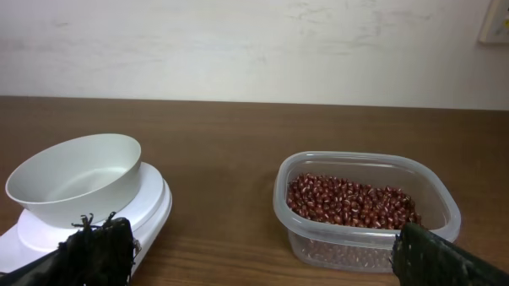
Q: To fix the centring error on the scale at (32, 238), should the camera be rotated left or right?
[A] right [B] left
A: [B] left
Q: If this image were displayed mirrored, would the part of the bowl at (73, 181) show up on the right or left half?
[A] left [B] right
A: [B] right
Q: A card covers exactly one half of the image, left or right. Which half must it be if the part of the scale at (32, 238) is showing?
[A] left [B] right
A: [B] right
